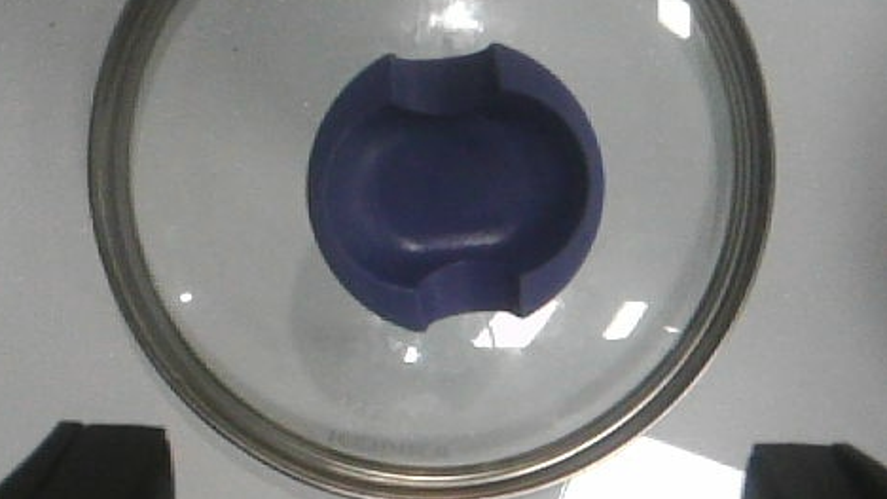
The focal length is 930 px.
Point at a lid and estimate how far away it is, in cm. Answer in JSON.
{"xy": [431, 152], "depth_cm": 19.7}
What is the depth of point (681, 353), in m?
0.255
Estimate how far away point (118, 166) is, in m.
0.237
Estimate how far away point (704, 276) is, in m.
0.257
